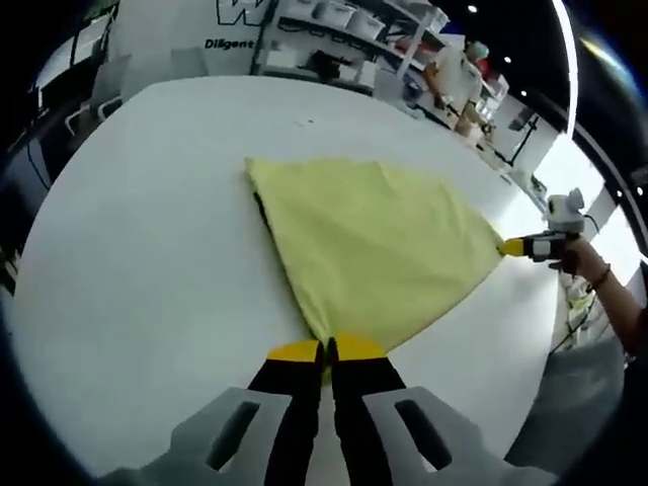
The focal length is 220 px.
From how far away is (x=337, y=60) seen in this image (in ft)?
6.434

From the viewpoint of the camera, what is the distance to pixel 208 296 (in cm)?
12.1

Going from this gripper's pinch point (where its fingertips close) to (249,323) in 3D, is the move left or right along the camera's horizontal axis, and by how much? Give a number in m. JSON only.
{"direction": "left", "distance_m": 0.047}

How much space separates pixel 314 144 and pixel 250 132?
3.92 inches

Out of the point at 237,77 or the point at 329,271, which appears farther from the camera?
the point at 237,77

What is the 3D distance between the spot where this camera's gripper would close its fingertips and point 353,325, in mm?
20

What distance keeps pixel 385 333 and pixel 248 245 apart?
0.388ft

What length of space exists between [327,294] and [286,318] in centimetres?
3.2

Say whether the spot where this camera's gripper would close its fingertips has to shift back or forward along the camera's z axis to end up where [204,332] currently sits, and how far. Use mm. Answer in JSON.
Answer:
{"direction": "back", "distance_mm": 19}

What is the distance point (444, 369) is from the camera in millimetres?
132

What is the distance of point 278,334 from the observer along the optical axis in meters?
0.122

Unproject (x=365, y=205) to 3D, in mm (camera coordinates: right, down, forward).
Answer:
(36, -37, 210)

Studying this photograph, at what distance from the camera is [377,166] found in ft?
0.905

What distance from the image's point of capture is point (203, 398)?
8.0 cm

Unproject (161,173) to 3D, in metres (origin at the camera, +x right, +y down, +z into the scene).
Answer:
(-0.183, -0.075, 0.173)

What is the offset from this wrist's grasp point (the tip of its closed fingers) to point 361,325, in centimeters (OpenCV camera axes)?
(2.4, 0.4, 0.9)

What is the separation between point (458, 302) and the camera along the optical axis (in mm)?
180

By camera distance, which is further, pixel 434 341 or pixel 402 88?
pixel 402 88

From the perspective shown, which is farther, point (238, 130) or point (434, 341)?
point (238, 130)

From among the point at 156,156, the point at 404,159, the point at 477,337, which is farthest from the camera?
the point at 404,159

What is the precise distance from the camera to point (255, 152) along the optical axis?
0.792 feet

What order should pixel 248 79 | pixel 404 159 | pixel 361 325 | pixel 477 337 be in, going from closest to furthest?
1. pixel 361 325
2. pixel 477 337
3. pixel 404 159
4. pixel 248 79

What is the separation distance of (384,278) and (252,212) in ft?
0.403

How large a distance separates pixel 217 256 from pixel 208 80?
30.04 inches

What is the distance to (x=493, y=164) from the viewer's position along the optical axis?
3.539 ft

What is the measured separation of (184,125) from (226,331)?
330 millimetres

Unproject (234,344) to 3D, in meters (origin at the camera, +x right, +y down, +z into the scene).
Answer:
(-0.056, 0.061, 0.108)
